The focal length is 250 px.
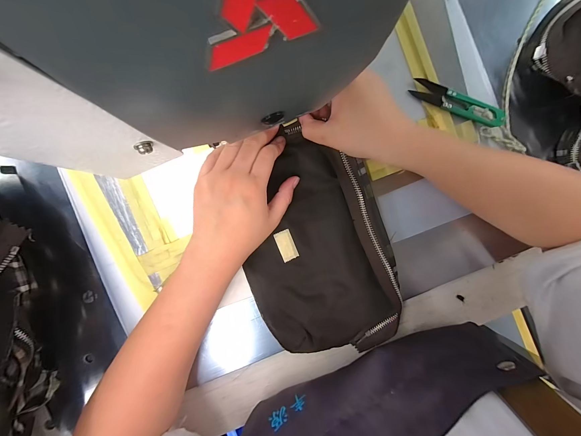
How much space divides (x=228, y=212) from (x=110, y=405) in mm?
196

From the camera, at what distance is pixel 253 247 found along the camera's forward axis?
24.7 centimetres

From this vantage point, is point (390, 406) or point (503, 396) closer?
point (503, 396)

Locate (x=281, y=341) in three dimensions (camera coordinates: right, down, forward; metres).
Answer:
(-0.010, 0.138, 0.276)

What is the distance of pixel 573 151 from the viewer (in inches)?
10.54

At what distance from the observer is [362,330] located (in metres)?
0.274

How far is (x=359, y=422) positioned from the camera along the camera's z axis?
0.665ft

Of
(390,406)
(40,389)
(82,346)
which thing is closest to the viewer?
(390,406)

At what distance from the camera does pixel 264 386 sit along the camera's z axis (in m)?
0.290

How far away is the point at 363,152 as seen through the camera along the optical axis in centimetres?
23.2

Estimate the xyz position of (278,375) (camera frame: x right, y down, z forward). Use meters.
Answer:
(-0.014, 0.185, 0.291)

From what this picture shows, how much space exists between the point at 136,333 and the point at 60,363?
14.7 cm

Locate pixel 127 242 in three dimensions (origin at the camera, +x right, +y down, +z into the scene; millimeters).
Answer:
(-178, 27, 271)

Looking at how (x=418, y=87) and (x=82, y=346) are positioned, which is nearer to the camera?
(x=418, y=87)

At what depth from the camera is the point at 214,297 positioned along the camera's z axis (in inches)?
9.13

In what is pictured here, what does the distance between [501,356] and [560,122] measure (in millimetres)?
285

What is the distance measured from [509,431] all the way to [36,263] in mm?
466

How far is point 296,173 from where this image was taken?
27.3 cm

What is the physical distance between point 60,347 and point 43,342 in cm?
2.0

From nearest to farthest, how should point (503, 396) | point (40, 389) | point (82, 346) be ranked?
point (503, 396), point (40, 389), point (82, 346)

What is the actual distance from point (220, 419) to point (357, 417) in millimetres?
177

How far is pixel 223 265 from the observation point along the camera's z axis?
0.228 metres

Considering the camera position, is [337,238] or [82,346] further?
[82,346]
